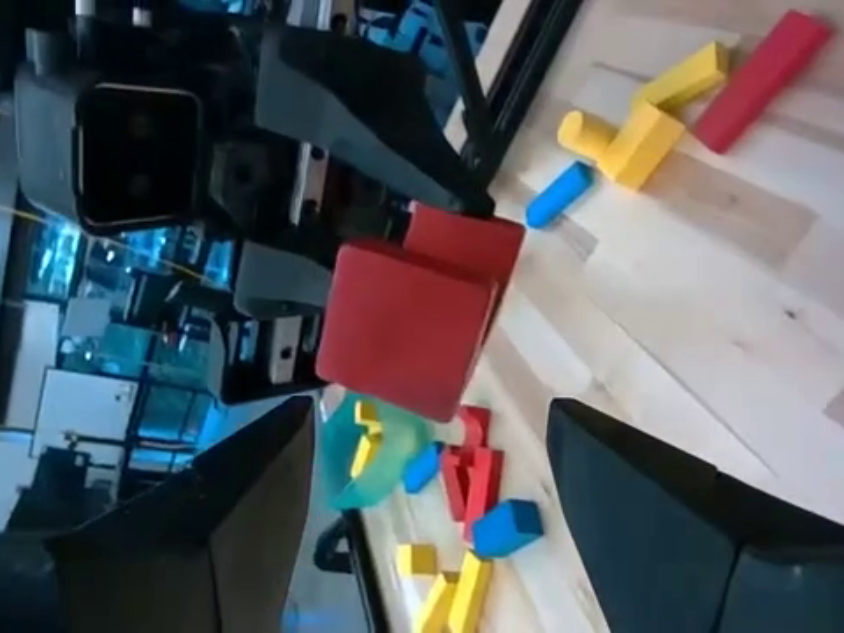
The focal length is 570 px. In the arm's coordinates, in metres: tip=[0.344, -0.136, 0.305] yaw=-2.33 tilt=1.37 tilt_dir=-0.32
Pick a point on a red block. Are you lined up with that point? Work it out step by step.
Red block: at (785, 53)
Spot straight below the gripper: (434, 421)
Error right in the image ~ 0.058 m
Error up in the image ~ 0.309 m
Image right, in the arm's axes = (cos(yaw), sin(yaw)) = (cos(-2.33), sin(-2.33)) = (-0.688, -0.725)
Image up, in the arm's axes = (-sin(yaw), cos(yaw)) = (0.725, -0.688)
Move = error right * image right + error up * image up = 0.058 * (-0.688, -0.725) + 0.309 * (0.725, -0.688) = (0.184, -0.255) m
Goal = tip + move = (0.344, -0.136) + (0.184, -0.255) = (0.528, -0.391) m
Length of the move = sqrt(0.184**2 + (-0.255)**2) = 0.314 m
Lined up (within 0.02 m)? 0.314 >= 0.02, so no
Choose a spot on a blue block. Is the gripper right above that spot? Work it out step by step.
Blue block: at (507, 528)
Spot straight below the gripper: (434, 421)
Error right in the image ~ -0.293 m (measured in the arm's xy plane; from this camera angle, the point appears right of the landing spot)
Error up in the image ~ 0.134 m (measured in the arm's xy plane; from this camera angle, the point appears below the landing spot)
Image right, in the arm's axes = (cos(yaw), sin(yaw)) = (cos(-2.33), sin(-2.33)) = (-0.688, -0.725)
Image up, in the arm's axes = (-sin(yaw), cos(yaw)) = (0.725, -0.688)
Move = error right * image right + error up * image up = -0.293 * (-0.688, -0.725) + 0.134 * (0.725, -0.688) = (0.299, 0.120) m
Goal = tip + move = (0.344, -0.136) + (0.299, 0.120) = (0.643, -0.016) m
Length of the move = sqrt(0.299**2 + 0.120**2) = 0.322 m
Lined up (within 0.02 m)? 0.322 >= 0.02, so no
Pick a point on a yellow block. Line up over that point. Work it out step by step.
Yellow block: at (698, 72)
Spot straight below the gripper: (434, 421)
Error right in the image ~ 0.019 m
Error up in the image ~ 0.355 m
Image right, in the arm's axes = (cos(yaw), sin(yaw)) = (cos(-2.33), sin(-2.33)) = (-0.688, -0.725)
Image up, in the arm's axes = (-sin(yaw), cos(yaw)) = (0.725, -0.688)
Move = error right * image right + error up * image up = 0.019 * (-0.688, -0.725) + 0.355 * (0.725, -0.688) = (0.244, -0.258) m
Goal = tip + move = (0.344, -0.136) + (0.244, -0.258) = (0.588, -0.394) m
Length of the move = sqrt(0.244**2 + (-0.258)**2) = 0.355 m
Lined up to begin with (within 0.02 m)? 0.355 >= 0.02, so no
